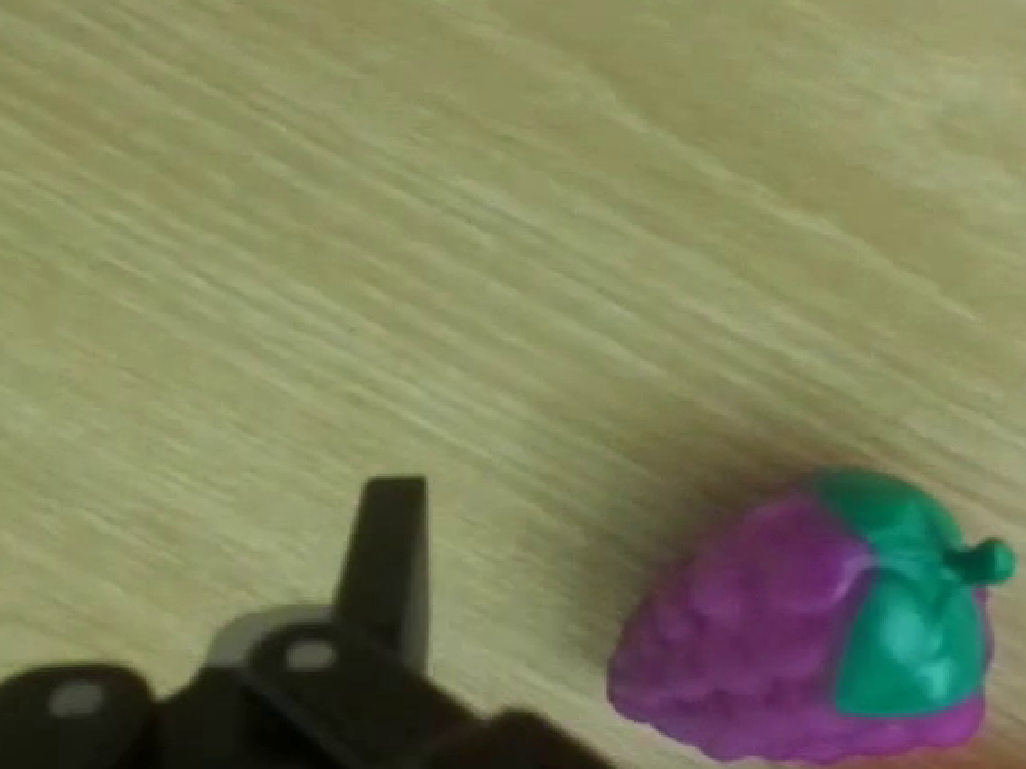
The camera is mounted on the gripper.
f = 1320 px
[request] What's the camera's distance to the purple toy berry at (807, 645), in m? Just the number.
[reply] 0.204
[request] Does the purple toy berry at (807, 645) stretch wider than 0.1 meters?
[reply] No.
